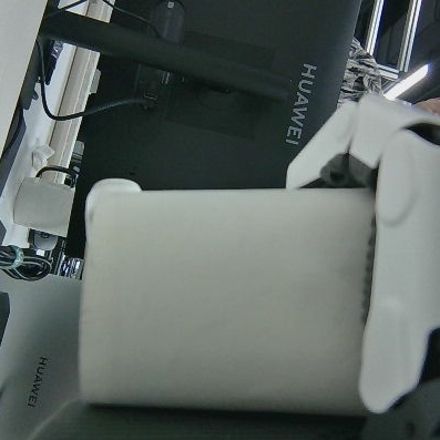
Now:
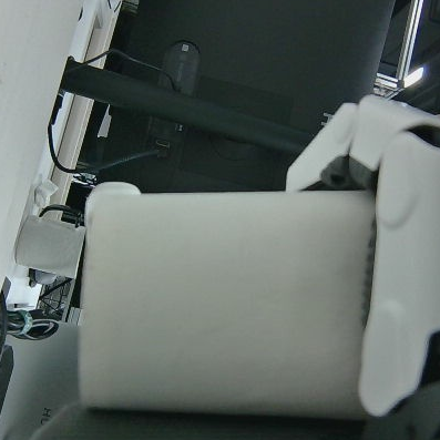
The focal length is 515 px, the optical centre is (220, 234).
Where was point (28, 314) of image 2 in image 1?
[19, 249]
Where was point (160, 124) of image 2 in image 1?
[147, 77]
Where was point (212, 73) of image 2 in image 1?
[196, 28]
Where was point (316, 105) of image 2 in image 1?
[298, 59]
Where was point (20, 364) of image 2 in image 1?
[17, 316]
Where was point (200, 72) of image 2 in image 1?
[184, 27]
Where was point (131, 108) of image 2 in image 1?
[116, 55]
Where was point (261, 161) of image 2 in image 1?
[244, 110]
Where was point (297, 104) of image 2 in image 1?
[278, 56]
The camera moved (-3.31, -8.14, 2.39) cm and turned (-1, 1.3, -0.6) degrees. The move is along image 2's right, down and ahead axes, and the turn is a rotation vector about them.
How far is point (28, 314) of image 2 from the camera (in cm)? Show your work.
Match in image 1: (19, 249)
Lens distortion: small
With the camera's turn undone = (19, 249) rotated by (1, -1.3, 0.6) degrees = (5, 238)
Disparity in y = 238 - 314 = -76 px
Pixels from centre = 238 - 234 = 4 px
Depth = (focal length · move down - pixels from centre · move ahead) / disparity = (515 · (-8.14) - 4 · 2.39) / (-76) = (-4192.1 - 9.56) / (-76) = -4201.66 / (-76) = 55.3 cm
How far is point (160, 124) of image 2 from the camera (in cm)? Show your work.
Match in image 1: (147, 77)
Lens distortion: small
With the camera's turn undone = (147, 77) rotated by (1, -1.3, 0.6) degrees = (136, 66)
Disparity in y = 66 - 124 = -58 px
Pixels from centre = 66 - 234 = -168 px
Depth = (focal length · move down - pixels from centre · move ahead) / disparity = (515 · (-8.14) - (-168) · 2.39) / (-58) = (-4192.1 - (-401.52)) / (-58) = -3790.58 / (-58) = 65.4 cm
